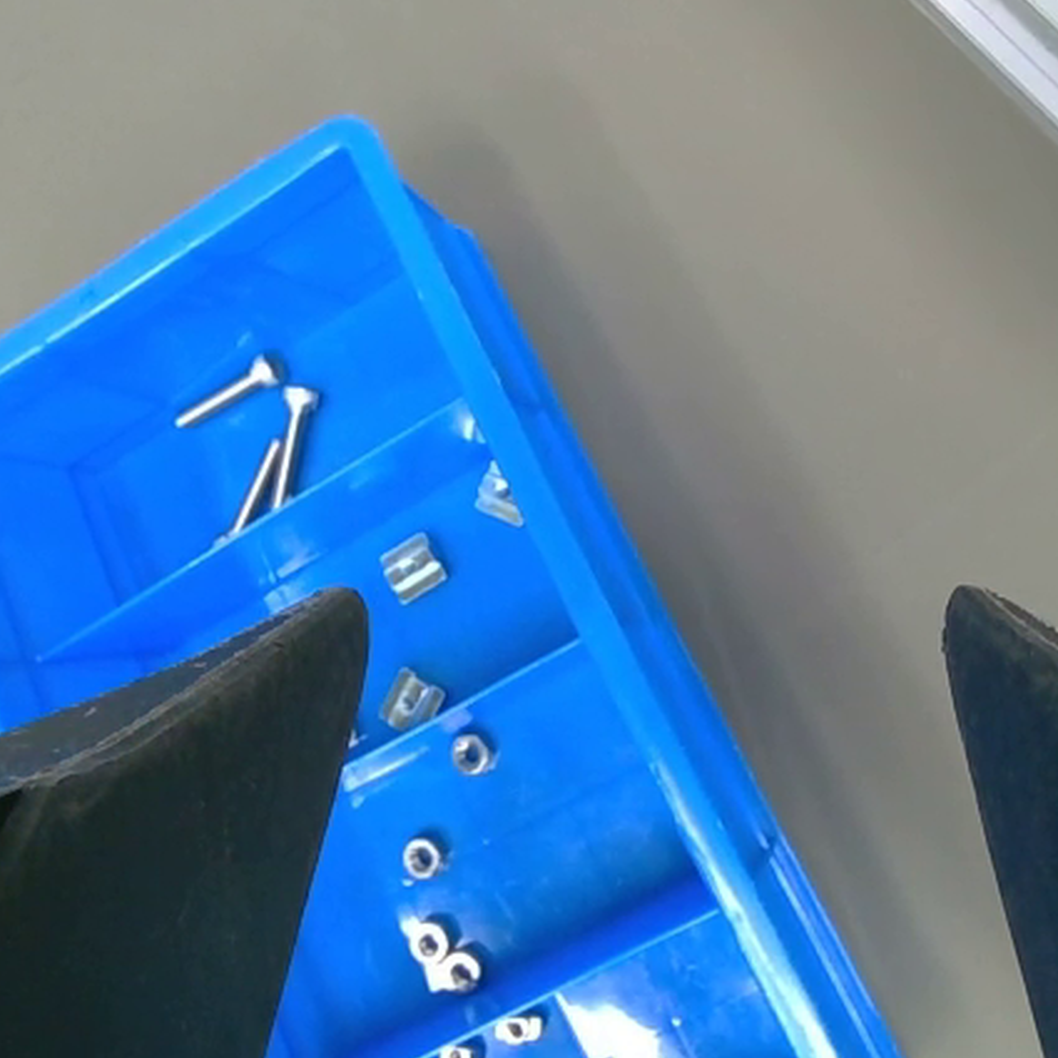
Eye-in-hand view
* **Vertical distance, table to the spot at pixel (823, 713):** 0.0 cm
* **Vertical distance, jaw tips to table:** 18.5 cm
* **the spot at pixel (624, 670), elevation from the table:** 8.4 cm
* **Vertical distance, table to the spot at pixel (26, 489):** 4.3 cm
